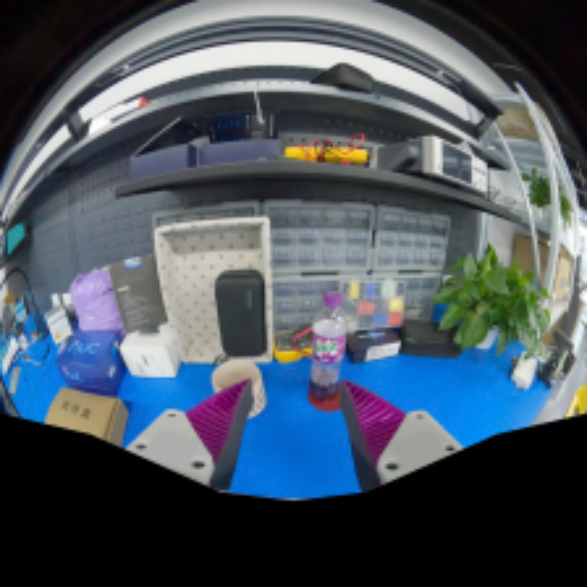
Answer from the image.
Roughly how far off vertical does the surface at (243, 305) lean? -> Roughly 2 degrees.
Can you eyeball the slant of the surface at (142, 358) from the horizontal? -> Roughly 88 degrees.
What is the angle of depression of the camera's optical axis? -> Roughly 24 degrees.
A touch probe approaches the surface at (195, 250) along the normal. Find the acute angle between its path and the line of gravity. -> Roughly 90 degrees.
